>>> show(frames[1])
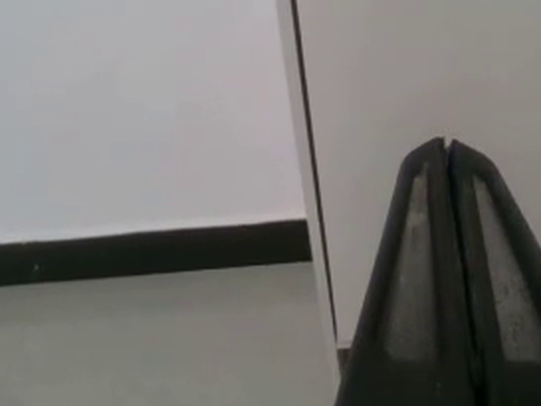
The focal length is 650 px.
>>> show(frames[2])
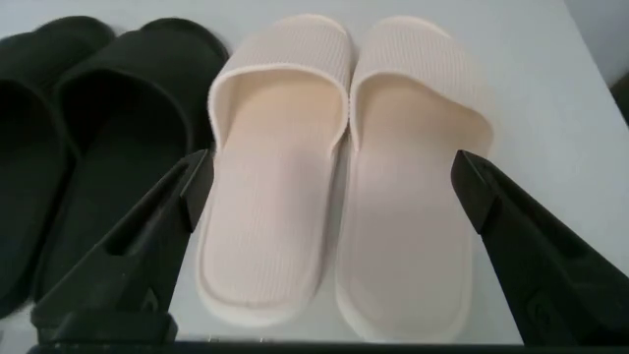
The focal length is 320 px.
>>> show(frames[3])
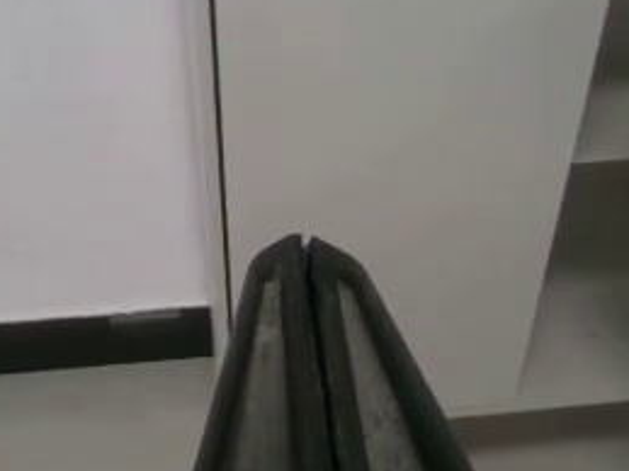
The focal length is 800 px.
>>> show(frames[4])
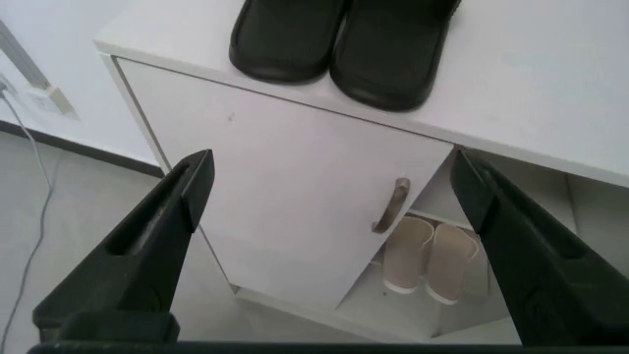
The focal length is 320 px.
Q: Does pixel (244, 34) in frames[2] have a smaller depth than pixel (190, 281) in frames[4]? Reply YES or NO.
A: YES.
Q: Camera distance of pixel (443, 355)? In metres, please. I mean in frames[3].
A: 0.649 metres.
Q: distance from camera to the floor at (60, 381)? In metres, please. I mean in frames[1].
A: 0.817 metres.
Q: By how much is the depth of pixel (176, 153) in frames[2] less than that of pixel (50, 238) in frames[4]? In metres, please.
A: 0.698 metres.
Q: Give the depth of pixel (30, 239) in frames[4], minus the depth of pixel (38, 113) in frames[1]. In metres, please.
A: 0.191 metres.
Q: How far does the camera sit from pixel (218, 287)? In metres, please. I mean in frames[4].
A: 0.907 metres.
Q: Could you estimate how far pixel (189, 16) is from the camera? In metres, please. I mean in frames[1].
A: 0.699 metres.
